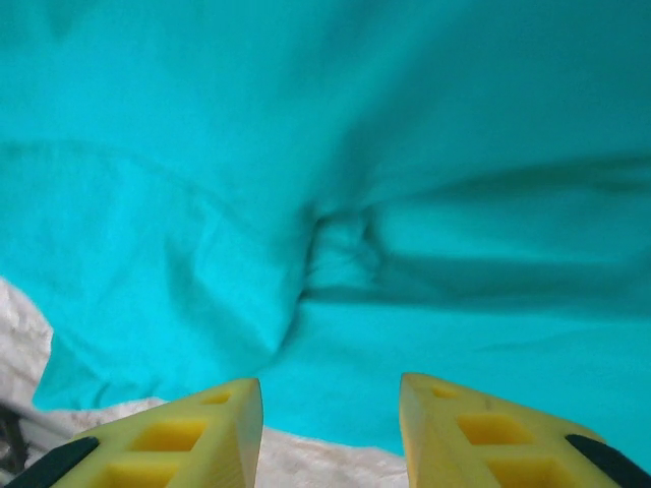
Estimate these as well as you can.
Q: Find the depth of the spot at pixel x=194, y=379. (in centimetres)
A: about 18 centimetres
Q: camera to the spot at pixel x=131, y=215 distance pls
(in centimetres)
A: about 16 centimetres
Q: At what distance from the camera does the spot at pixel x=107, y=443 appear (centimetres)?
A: about 6 centimetres
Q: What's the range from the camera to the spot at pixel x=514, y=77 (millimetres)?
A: about 102 millimetres
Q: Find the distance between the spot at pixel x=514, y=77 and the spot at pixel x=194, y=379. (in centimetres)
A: about 17 centimetres
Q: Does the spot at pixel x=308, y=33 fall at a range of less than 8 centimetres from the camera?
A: no
